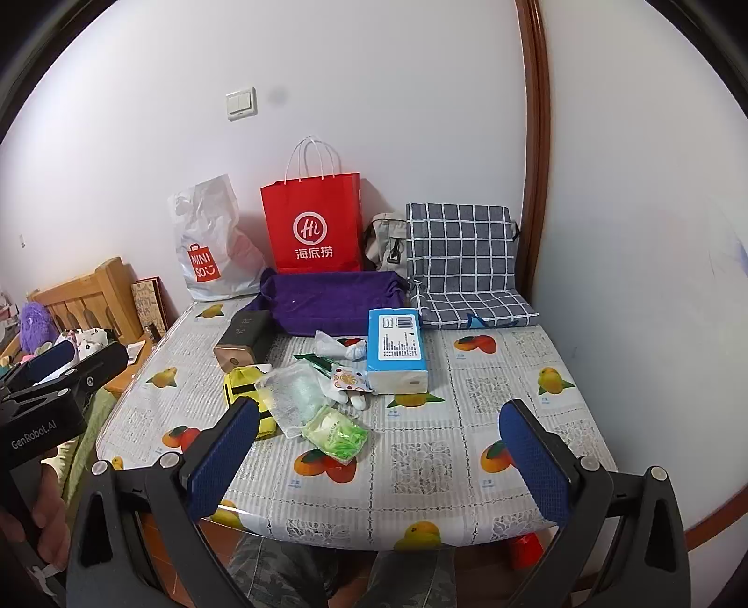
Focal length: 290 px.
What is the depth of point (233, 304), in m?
0.68
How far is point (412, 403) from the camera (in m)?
0.42
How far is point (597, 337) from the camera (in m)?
0.51
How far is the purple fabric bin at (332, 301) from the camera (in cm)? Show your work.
Actual size ≈ 34.9 cm
Edge pixels: (251, 301), (408, 305)
Size in pixels = √((408 - 251)² + (305 - 301)²) = 157 px
Depth = focal length · actual size / size in pixels = 290 · 34.9 / 157 = 64.5 cm
